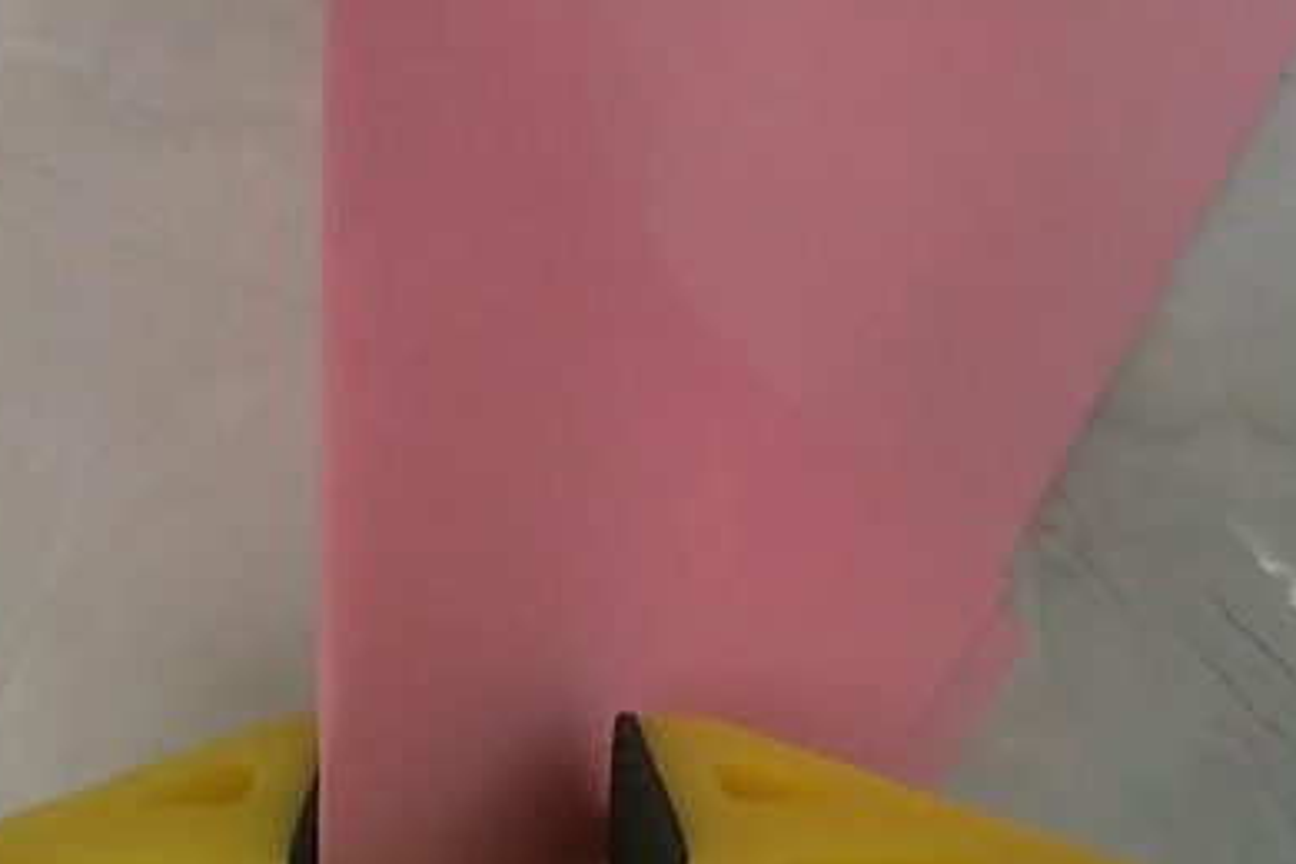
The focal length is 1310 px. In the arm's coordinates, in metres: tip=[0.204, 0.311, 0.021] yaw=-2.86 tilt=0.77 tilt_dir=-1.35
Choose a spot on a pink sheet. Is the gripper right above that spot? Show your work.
Pink sheet: pixel (809, 34)
Spot straight below the gripper: (474, 770)
Gap right in the picture ~ 0.035 m
Gap up in the picture ~ 0.072 m
Picture right, in the arm's axes = (cos(yaw), sin(yaw)) = (cos(-2.86), sin(-2.86)) = (-0.961, -0.278)
Picture up, in the arm's axes = (-sin(yaw), cos(yaw)) = (0.278, -0.961)
Move = gap right * picture right + gap up * picture up = 0.035 * (-0.961, -0.278) + 0.072 * (0.278, -0.961) = (-0.014, -0.079) m
New position = tip + move = (0.204, 0.311) + (-0.014, -0.079) = (0.190, 0.232) m
Distance to move = sqrt((-0.014)**2 + (-0.079)**2) = 0.080 m
Lined up (within 0.02 m)? 0.080 >= 0.02, so no
